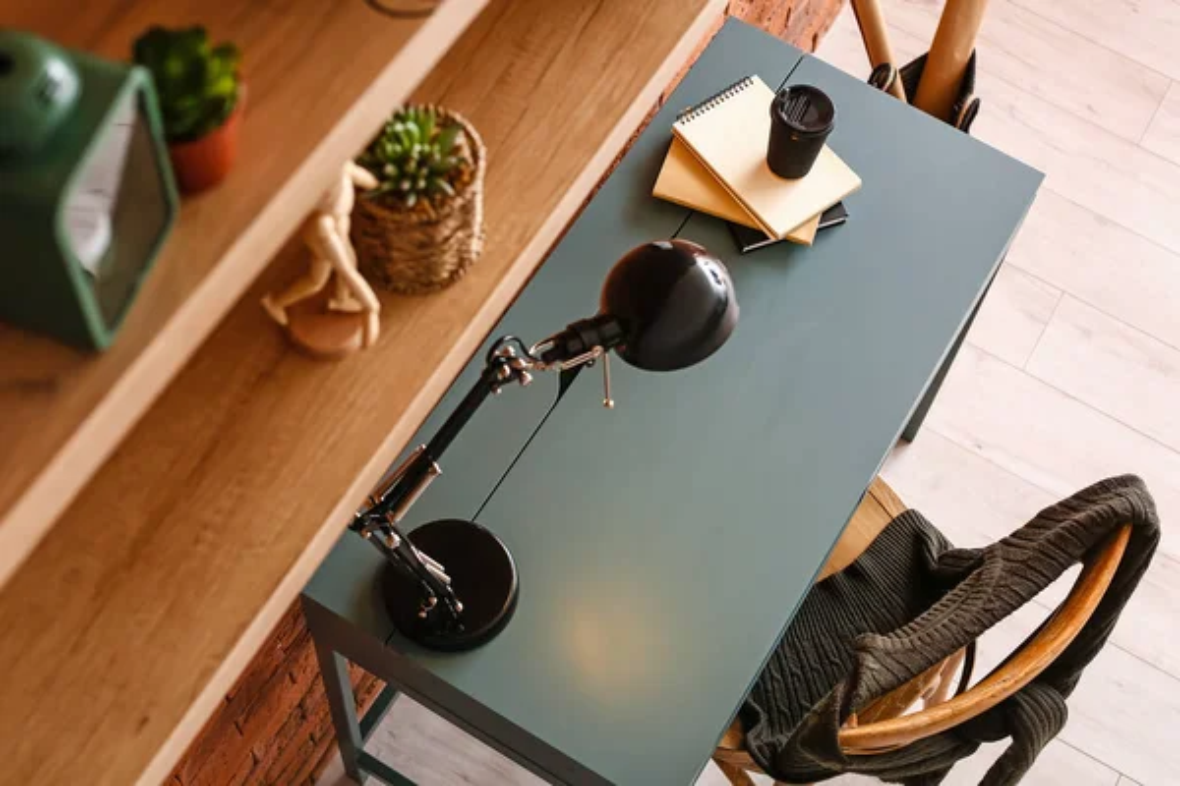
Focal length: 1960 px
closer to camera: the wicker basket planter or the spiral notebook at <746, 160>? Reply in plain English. The wicker basket planter is in front.
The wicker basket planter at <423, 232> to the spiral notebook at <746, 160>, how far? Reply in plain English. 0.94 m
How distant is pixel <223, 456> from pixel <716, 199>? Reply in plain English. About 1.01 m apart.
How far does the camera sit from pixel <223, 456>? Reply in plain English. That's 1.58 m.
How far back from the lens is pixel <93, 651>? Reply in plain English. Estimated at 1.53 m.
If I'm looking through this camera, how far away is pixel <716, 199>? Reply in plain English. Depth: 2.44 m.
